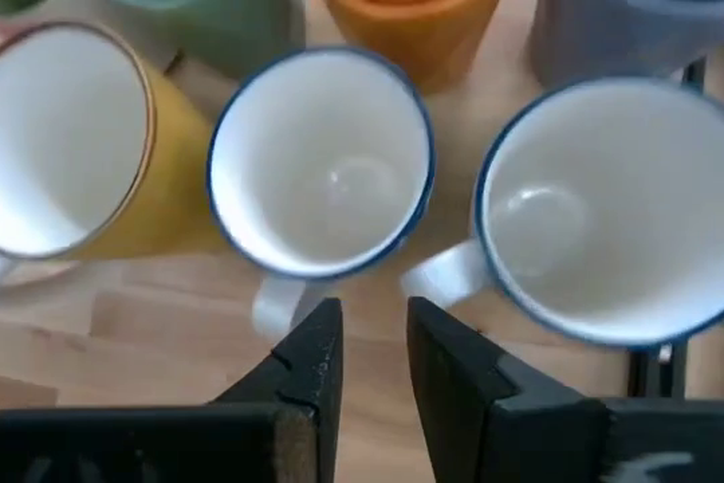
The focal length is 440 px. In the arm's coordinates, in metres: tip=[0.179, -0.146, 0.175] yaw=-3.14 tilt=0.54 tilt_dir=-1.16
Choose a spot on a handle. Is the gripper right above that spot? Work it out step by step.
Handle: at (451, 275)
Going straight down, the gripper lands at: (416, 305)
Gap right in the picture: about 0.020 m
Gap up in the picture: about 0.013 m
Picture right, in the arm's axes = (cos(yaw), sin(yaw)) = (cos(-3.14), sin(-3.14)) = (-1.000, -0.002)
Picture up, in the arm's axes = (-sin(yaw), cos(yaw)) = (0.002, -1.000)
Move = gap right * picture right + gap up * picture up = 0.020 * (-1.000, -0.002) + 0.013 * (0.002, -1.000) = (-0.020, -0.013) m
New position = tip + move = (0.179, -0.146) + (-0.020, -0.013) = (0.159, -0.159) m
Length of the move = sqrt((-0.020)^2 + (-0.013)^2) = 0.024 m
Lined up (within 0.02 m)? 0.024 >= 0.02, so no
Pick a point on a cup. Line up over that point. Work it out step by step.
Cup: at (322, 152)
Going straight down, the gripper lands at: (416, 305)
Gap right in the picture: about -0.041 m
Gap up in the picture: about 0.079 m
Picture right, in the arm's axes = (cos(yaw), sin(yaw)) = (cos(-3.14), sin(-3.14)) = (-1.000, -0.002)
Picture up, in the arm's axes = (-sin(yaw), cos(yaw)) = (0.002, -1.000)
Move = gap right * picture right + gap up * picture up = -0.041 * (-1.000, -0.002) + 0.079 * (0.002, -1.000) = (0.041, -0.079) m
New position = tip + move = (0.179, -0.146) + (0.041, -0.079) = (0.220, -0.225) m
Length of the move = sqrt(0.041^2 + (-0.079)^2) = 0.089 m
Lined up to begin with (within 0.02 m)? 0.089 >= 0.02, so no
